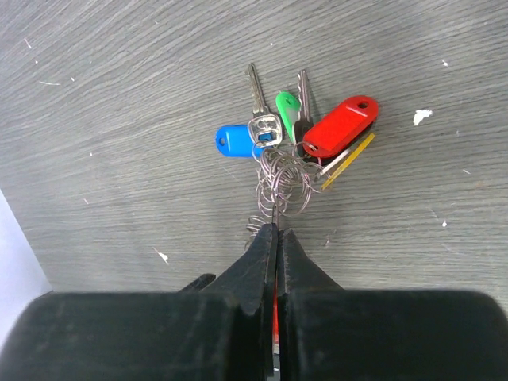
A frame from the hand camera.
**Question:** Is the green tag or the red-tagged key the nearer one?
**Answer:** the red-tagged key

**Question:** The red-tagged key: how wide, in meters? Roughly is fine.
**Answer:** 0.02 m

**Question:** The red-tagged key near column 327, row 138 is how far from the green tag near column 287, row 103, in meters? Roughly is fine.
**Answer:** 0.05 m

